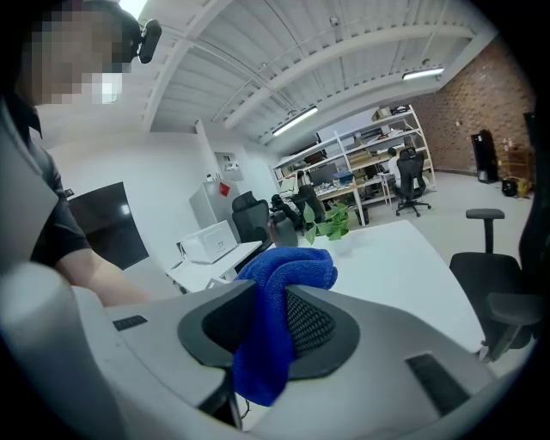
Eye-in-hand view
Q: Could you work out the distance between the spot at (184, 275) and the blue cloth seen at (289, 271)? Answer in a sentence.
A: I'd say 1.11 meters.
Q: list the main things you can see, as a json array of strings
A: ["blue cloth", "gripper", "white table", "green plant", "office chairs", "shelves", "person", "brick wall", "ceiling lights"]
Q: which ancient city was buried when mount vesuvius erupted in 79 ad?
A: pompeii was buried by the eruption, along with nearby towns like herculaneum.
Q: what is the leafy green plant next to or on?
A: on the white table
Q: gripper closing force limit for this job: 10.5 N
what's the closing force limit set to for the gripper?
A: the gripper's closing force limit is 10.5 N.
Q: Which one is closer to the lens, the spot at (175, 285) or the spot at (273, 122), in this image? Answer in a sentence.
A: The spot at (175, 285) is closest.
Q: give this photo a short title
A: robot gripper in an office workshop
Q: how far away is the blue cloth seen at (289, 271) from the camera in this shot
Tell me briefly.
A: Looks like 0.10 meters.
